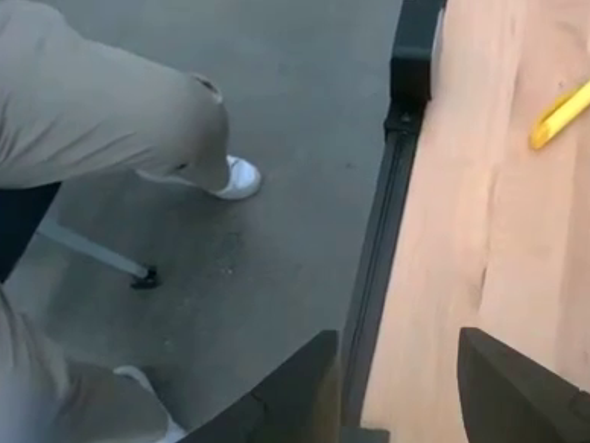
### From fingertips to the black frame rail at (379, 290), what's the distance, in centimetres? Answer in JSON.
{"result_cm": 20}

